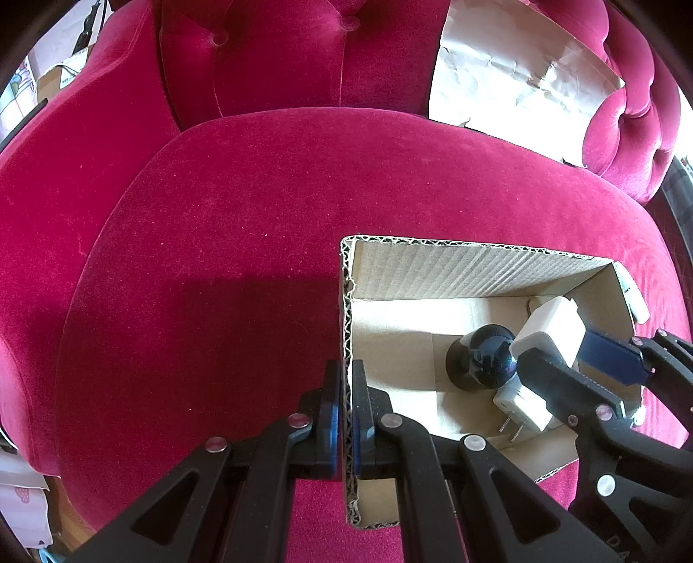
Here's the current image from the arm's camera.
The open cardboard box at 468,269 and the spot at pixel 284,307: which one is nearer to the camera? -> The open cardboard box at 468,269
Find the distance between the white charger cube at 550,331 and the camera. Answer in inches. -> 3.4in
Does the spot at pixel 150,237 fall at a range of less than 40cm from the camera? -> Yep
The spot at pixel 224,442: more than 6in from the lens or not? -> Nope
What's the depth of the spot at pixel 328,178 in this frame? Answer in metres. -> 0.225m
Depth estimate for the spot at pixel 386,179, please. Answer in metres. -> 0.227m
